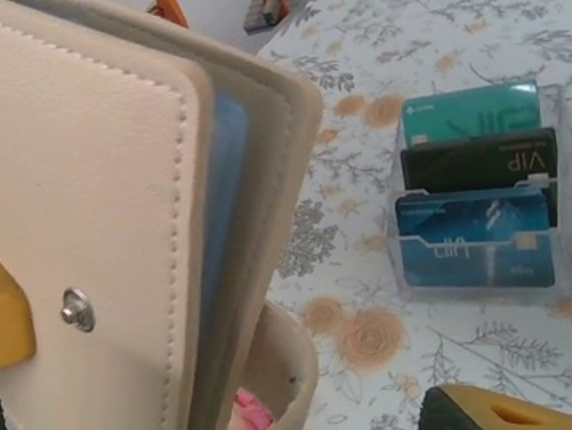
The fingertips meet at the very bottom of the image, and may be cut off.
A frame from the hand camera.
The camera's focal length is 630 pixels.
[INFO] left-right and up-down from the tool axis to the metal stud: left: 2.5 cm, then up: 0.1 cm
[INFO] required lateral move for the dark card: right
[INFO] TCP to the loose strap along tool axis: 2.0 cm
[INFO] forward gap from the fingertips along the tool axis to the metal stud: 2.5 cm
